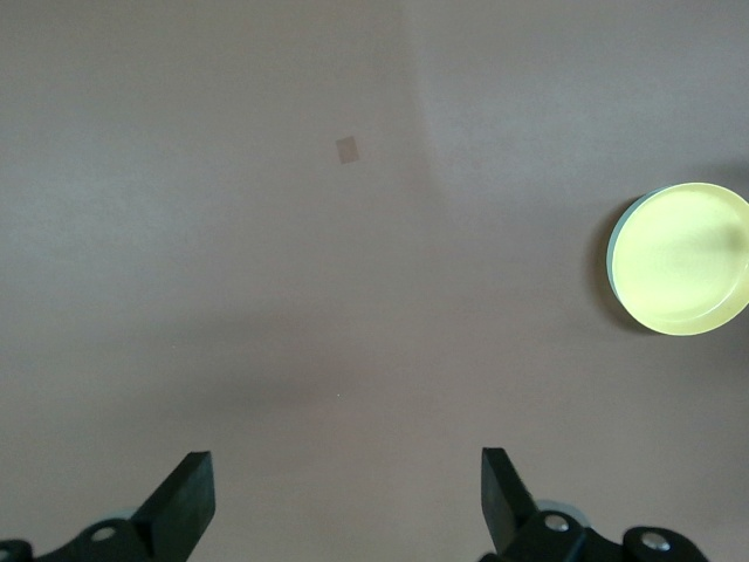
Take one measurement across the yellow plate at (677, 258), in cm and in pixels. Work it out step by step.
True size ≈ 18.9 cm
Edge pixels: (678, 185), (678, 334)
Size in pixels = 334 − 185 = 149 px
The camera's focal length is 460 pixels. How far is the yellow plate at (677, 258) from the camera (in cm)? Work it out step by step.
Distance = focal length × true size / size in pixels = 460 × 18.9 / 149 = 58.3 cm
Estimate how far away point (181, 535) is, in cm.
12.6
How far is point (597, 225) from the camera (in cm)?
57.5
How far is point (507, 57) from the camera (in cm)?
54.7
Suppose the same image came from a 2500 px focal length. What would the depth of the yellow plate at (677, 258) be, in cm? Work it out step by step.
Distance = focal length × true size / size in pixels = 2500 × 18.9 / 149 = 317.1 cm
